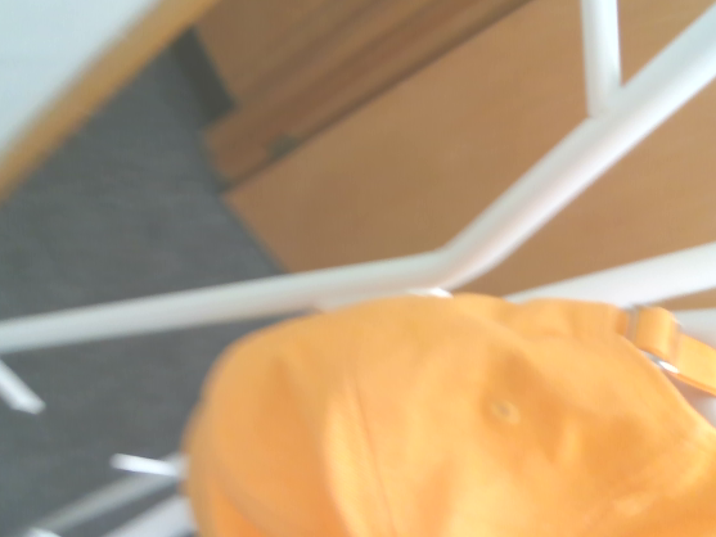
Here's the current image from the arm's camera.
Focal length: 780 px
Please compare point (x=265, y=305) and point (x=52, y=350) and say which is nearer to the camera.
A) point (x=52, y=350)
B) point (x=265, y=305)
B
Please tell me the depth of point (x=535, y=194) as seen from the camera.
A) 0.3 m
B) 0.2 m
A
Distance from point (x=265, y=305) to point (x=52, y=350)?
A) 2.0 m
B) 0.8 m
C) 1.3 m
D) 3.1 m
C
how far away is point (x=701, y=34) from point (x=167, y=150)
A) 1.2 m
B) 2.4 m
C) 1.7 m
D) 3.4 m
C
